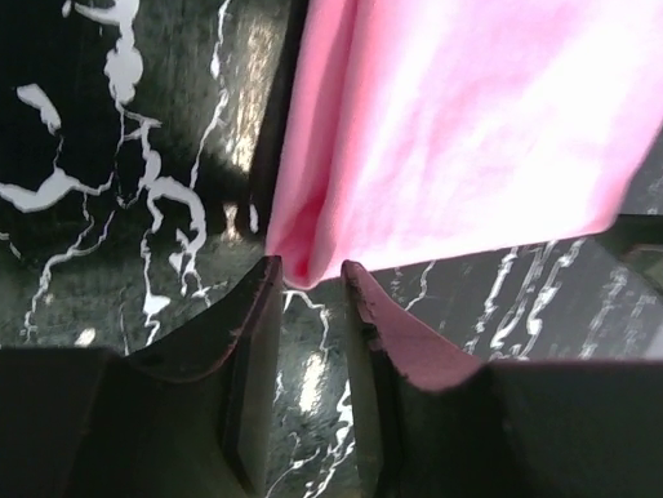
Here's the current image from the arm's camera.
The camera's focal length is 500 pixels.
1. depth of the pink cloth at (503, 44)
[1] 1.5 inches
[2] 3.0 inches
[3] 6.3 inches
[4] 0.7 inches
3
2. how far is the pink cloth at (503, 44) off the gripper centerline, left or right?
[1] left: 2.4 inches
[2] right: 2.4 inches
2
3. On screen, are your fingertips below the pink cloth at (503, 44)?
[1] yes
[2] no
1
